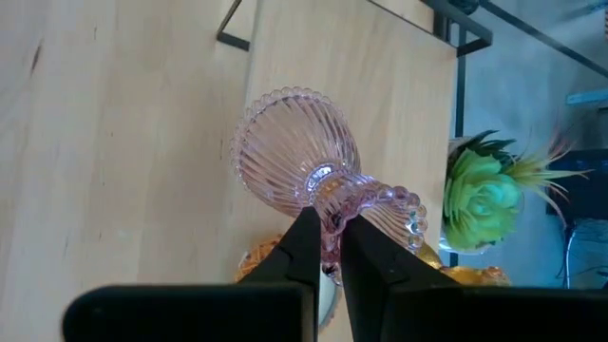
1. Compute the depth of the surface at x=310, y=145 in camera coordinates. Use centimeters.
13.7
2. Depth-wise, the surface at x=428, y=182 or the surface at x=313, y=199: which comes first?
surface at x=313, y=199
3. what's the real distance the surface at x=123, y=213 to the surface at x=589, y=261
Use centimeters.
295.3
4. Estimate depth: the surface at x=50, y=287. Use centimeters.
26.1
